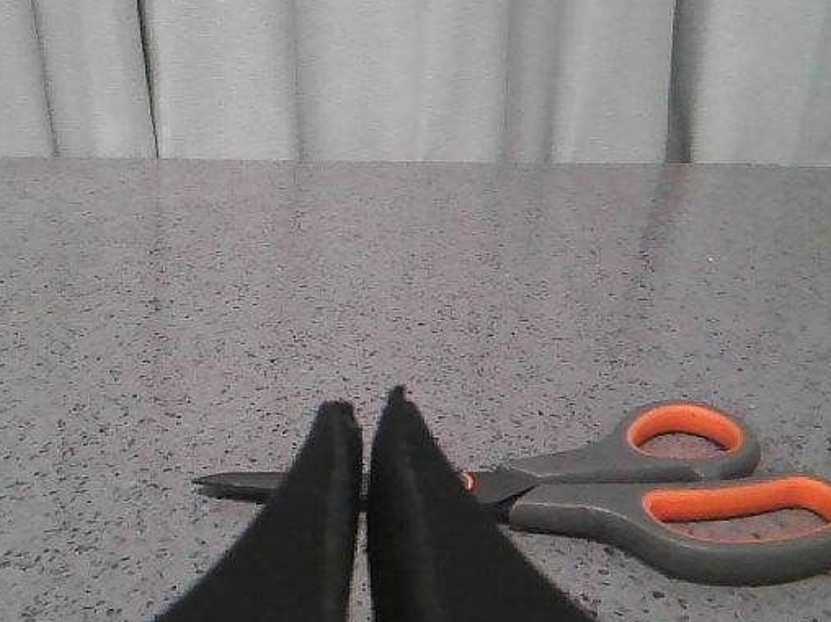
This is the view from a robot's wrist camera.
vertical error from the tool axis to the scissors at pixel (614, 484), wrist view: 8.9 centimeters down
the scissors at pixel (614, 484) left or right of hand: Right
depth of the scissors at pixel (614, 484): 25.0 centimeters
